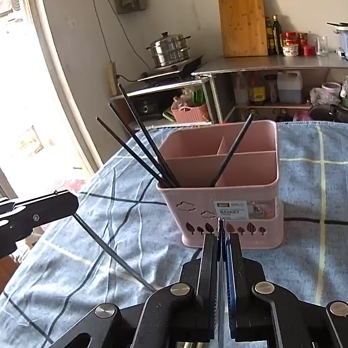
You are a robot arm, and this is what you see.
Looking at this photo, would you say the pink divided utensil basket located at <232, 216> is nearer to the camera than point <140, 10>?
yes

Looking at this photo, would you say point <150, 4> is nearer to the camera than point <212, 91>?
no

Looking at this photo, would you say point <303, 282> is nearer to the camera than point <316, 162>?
yes

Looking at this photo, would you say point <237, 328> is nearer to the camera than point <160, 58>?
yes

